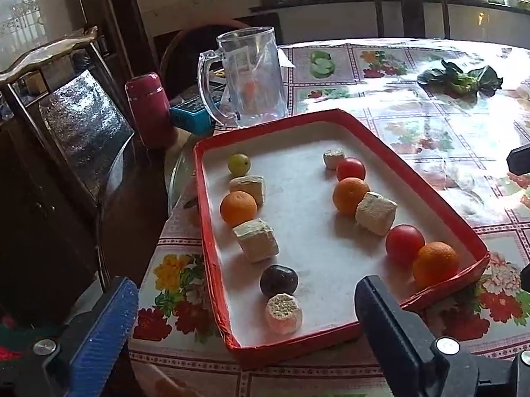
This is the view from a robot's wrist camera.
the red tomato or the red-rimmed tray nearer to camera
The red tomato.
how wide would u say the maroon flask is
70 mm.
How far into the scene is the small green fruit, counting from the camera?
374 mm.
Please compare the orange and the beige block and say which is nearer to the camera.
The orange.
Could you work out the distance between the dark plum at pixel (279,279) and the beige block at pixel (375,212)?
103 mm.
